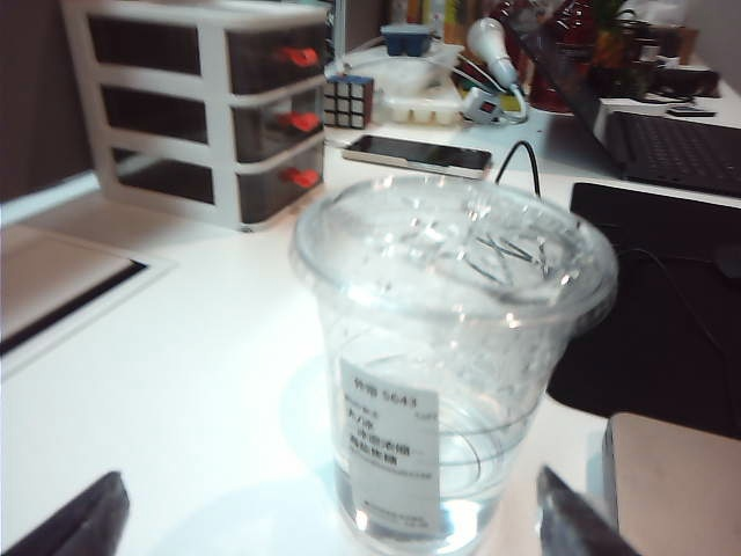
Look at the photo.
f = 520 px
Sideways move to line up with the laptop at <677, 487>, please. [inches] Roughly 4.9 in right.
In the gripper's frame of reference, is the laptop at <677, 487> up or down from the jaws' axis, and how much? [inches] You'd move 3.6 in down.
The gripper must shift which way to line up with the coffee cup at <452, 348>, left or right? Right, as far as I can tell.
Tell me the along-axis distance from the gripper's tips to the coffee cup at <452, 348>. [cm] Roughly 3.9 cm.
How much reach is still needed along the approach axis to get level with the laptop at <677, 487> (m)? 0.076 m more.
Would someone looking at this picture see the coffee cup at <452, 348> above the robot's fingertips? Yes.
